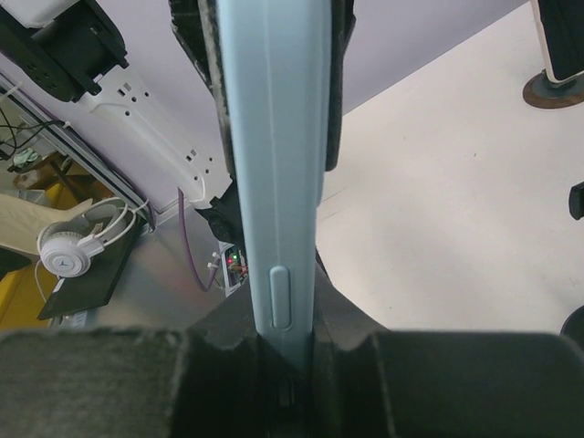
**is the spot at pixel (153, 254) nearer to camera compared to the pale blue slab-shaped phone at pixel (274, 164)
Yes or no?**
no

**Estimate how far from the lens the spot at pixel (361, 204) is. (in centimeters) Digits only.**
56.1

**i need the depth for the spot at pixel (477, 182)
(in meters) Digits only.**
0.480

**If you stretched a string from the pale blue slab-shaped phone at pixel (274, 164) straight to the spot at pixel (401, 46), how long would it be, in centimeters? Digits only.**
84.7

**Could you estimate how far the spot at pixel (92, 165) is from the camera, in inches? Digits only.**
28.3

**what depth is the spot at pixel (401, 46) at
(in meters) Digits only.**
0.776

